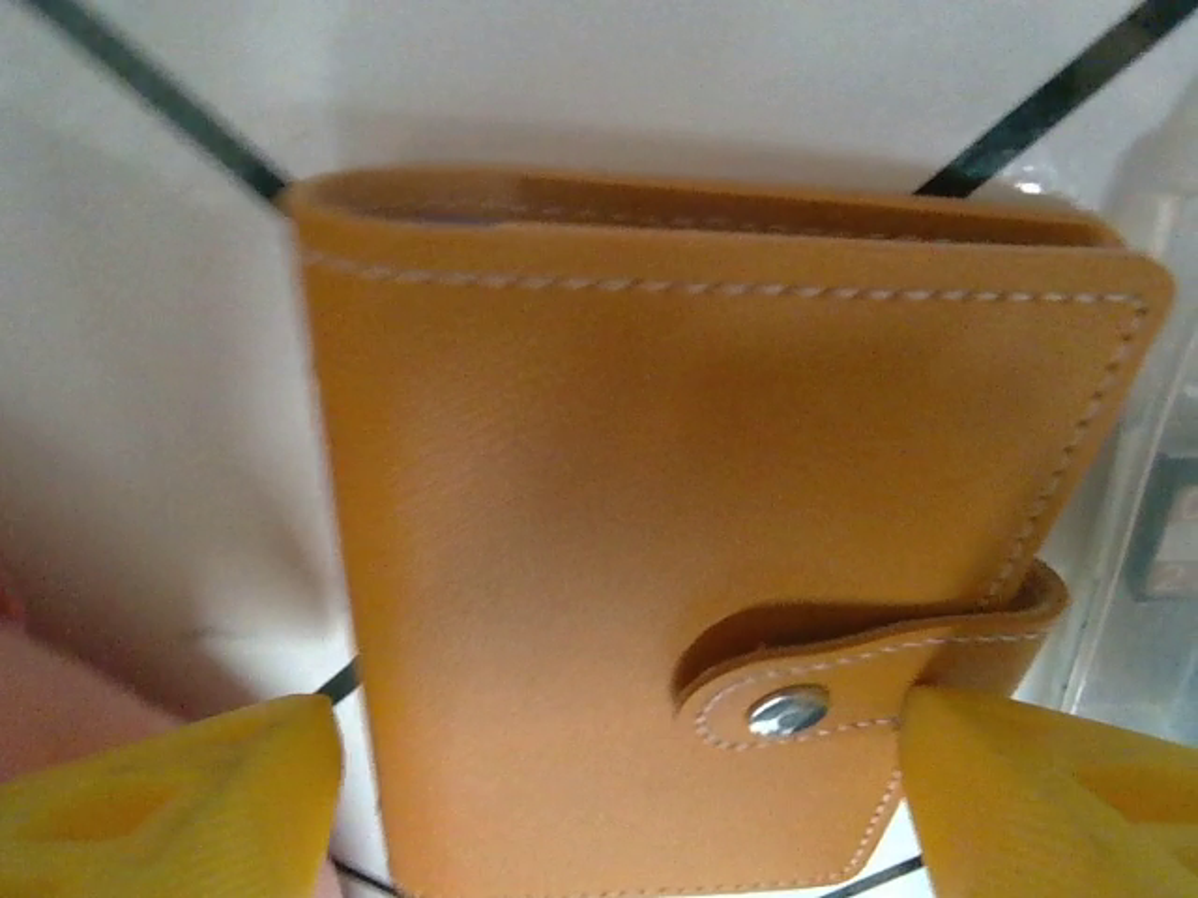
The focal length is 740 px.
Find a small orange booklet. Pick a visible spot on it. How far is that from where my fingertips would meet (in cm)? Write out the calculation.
Where the fingertips would meet: at (614, 729), depth ≈ 9.3 cm
Small orange booklet: at (714, 526), depth ≈ 7.3 cm
Ahead = object depth - fingertip depth = 7.3 - 9.3 = -2.0 cm
Right of the fingertips ≈ 0.9 cm
Down from the fingertips ≈ -2.8 cm
Distance = sqrt(ahead^2 + right^2 + down^2) = sqrt((-2.0)^2 + 0.9^2 + (-2.8)^2) = 3.6 cm
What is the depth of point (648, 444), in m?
0.07
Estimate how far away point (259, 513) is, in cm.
9.3
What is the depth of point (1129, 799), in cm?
7.0
